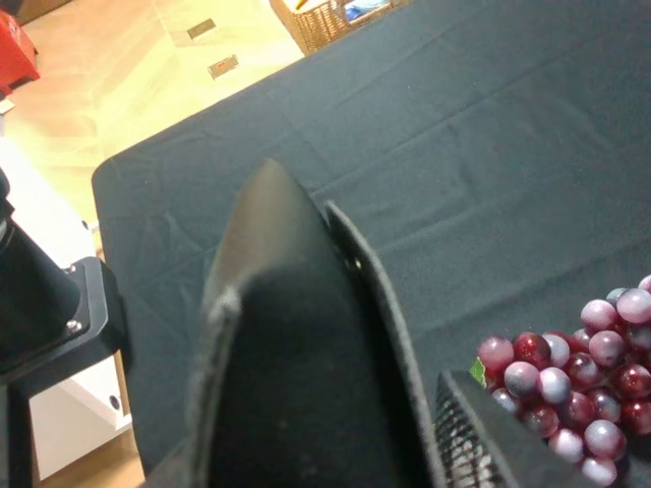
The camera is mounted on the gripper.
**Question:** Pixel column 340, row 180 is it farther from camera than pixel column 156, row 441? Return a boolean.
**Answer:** true

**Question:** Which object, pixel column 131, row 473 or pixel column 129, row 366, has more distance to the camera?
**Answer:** pixel column 131, row 473

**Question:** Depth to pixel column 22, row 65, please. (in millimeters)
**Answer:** 2702 mm

